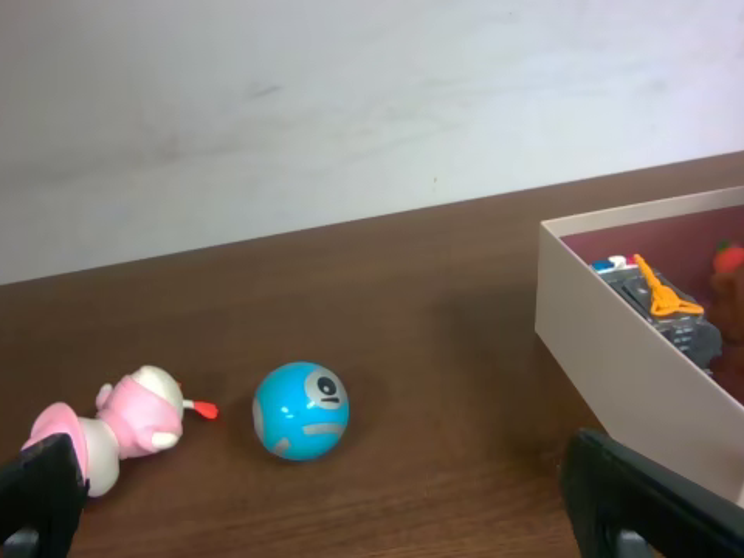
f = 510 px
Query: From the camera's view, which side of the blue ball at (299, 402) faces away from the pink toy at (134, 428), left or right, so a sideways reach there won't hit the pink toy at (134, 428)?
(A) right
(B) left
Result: (A) right
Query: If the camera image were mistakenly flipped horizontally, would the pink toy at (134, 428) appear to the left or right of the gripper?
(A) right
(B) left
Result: (A) right
